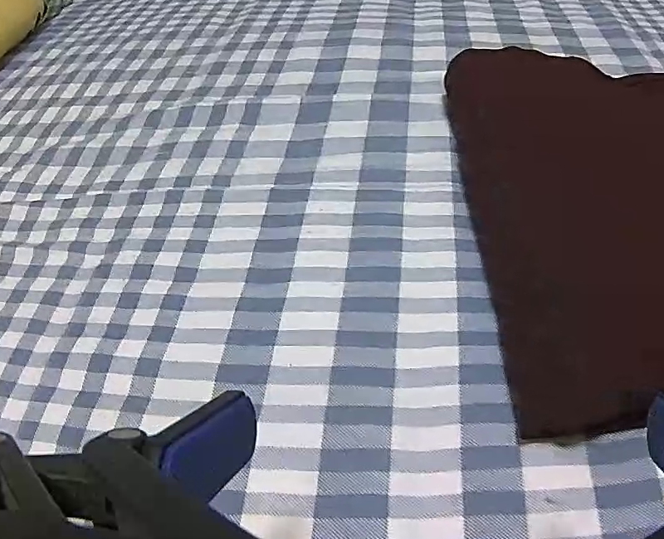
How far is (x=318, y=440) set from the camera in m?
0.278

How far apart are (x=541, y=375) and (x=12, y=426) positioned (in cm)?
27.5

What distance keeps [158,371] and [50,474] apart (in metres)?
0.231

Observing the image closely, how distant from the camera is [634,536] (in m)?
0.220

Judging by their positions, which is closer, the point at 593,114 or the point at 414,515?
the point at 414,515

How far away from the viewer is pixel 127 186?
1.455ft

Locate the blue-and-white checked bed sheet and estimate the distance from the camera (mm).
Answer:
[279,189], 420 mm

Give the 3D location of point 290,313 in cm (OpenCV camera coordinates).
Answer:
(-2.3, 2.4, 33.9)

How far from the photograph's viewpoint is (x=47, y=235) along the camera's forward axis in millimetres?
412

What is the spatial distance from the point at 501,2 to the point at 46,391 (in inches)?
25.23

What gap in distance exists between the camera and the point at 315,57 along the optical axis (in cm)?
57.8

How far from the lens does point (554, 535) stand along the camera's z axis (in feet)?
0.744

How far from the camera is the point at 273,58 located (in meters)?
0.582

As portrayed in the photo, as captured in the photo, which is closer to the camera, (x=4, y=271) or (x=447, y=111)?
(x=4, y=271)

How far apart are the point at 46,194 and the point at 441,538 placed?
0.388 meters

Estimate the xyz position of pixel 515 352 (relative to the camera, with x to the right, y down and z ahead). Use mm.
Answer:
(87, 40, 284)

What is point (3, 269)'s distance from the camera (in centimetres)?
38.9
